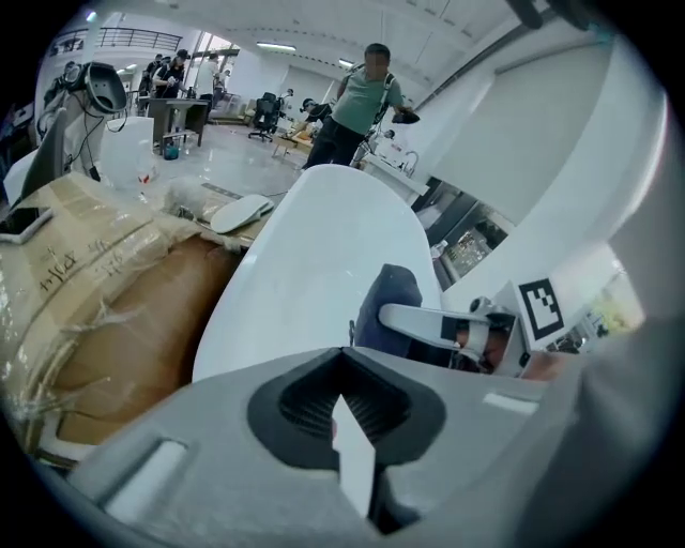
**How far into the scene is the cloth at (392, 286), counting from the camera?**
It's 180 mm away.

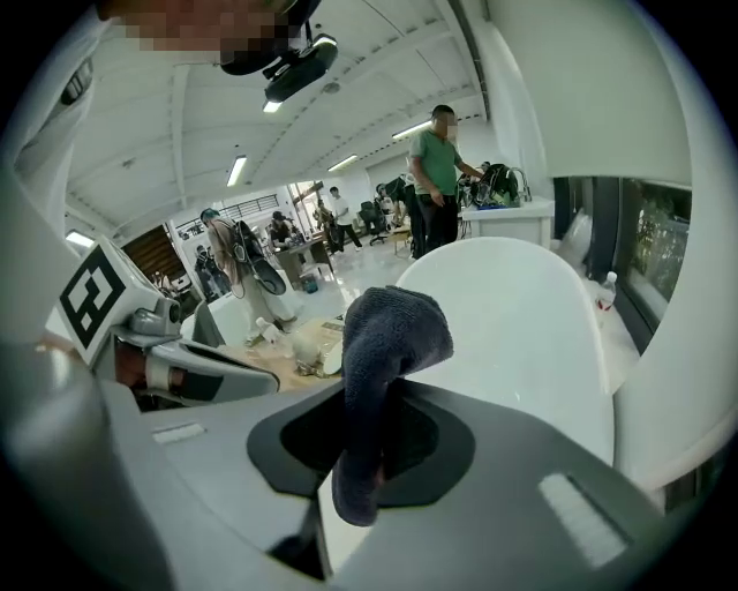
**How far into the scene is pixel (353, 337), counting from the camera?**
It's 94 mm away.

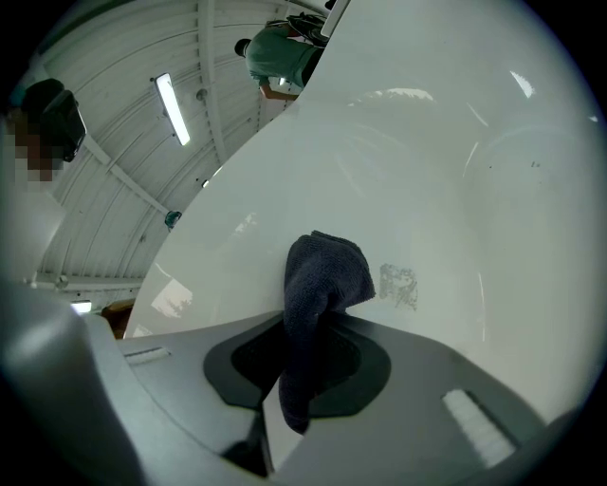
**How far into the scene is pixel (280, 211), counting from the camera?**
It's 148 mm away.

